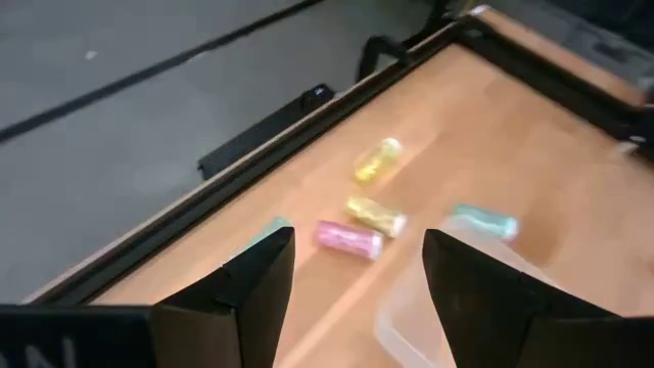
Q1. Estimate the true distance between the pink vial at pixel (x=348, y=238) and the spot at (x=369, y=51). I need it in metres. Digits only.
A1. 0.349

Q2. Which is the more faraway one, the spot at (x=511, y=130) or the spot at (x=293, y=76)?
A2. spot at (x=293, y=76)

Q3. What distance is there between the spot at (x=35, y=156) and the spot at (x=193, y=350) in metres? Digits only.
A3. 1.631

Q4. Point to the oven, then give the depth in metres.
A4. Not in the image

